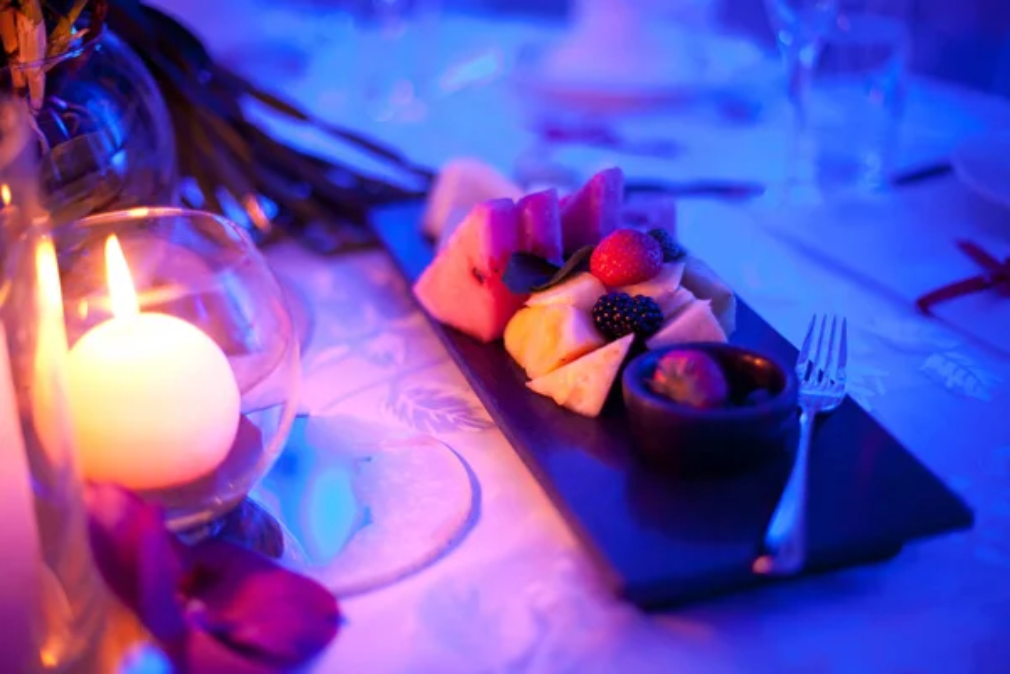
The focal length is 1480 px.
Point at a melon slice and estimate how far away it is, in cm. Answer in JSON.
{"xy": [475, 273], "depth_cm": 71.2}
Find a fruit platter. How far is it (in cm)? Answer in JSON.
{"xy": [625, 359], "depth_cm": 64.6}
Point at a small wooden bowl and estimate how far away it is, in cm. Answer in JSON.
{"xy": [712, 425], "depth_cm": 55.7}
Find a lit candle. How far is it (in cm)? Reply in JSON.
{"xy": [150, 395], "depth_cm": 54.8}
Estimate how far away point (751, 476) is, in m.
0.573
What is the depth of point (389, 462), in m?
0.620
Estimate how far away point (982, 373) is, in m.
0.692
